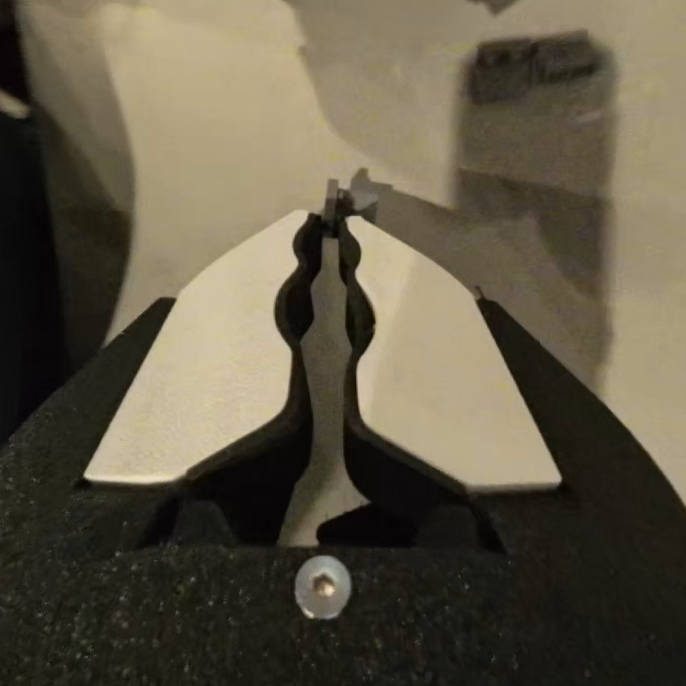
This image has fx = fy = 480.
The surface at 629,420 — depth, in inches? 6.1in
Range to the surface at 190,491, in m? 0.066m
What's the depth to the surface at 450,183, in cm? 16.0cm
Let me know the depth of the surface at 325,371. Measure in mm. 177mm
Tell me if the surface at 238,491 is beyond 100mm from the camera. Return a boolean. False
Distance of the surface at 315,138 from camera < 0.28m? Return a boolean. True
